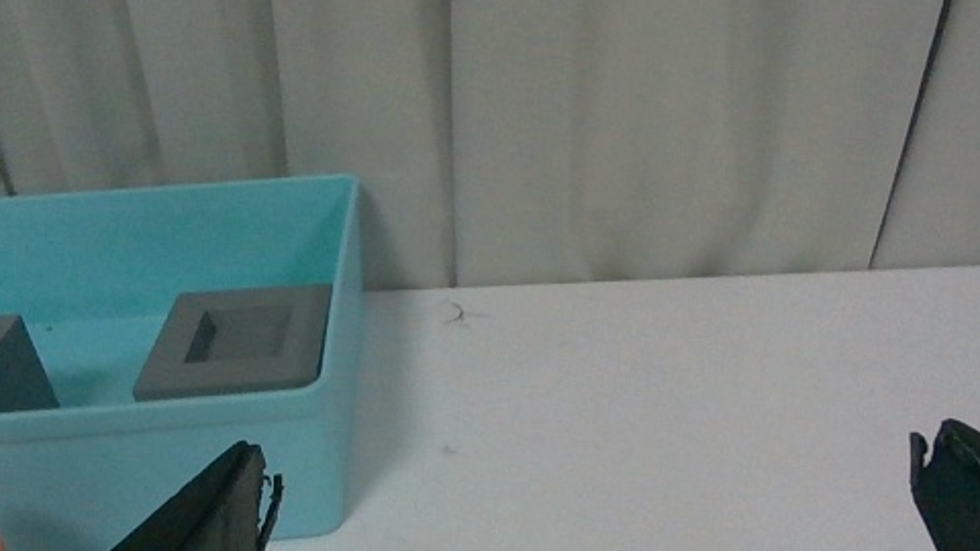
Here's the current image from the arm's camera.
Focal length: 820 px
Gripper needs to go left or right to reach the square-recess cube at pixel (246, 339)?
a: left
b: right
a
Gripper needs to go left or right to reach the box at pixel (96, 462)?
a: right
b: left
b
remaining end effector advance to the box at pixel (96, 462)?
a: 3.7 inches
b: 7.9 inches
b
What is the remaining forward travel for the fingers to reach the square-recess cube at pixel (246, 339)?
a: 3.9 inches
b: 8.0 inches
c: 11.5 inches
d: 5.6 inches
c
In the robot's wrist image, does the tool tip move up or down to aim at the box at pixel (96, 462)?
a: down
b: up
a
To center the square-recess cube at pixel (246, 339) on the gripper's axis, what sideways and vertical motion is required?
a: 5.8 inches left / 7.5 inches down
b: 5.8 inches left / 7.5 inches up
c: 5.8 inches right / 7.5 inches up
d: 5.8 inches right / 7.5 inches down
a
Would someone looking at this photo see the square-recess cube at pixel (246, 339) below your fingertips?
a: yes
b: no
b
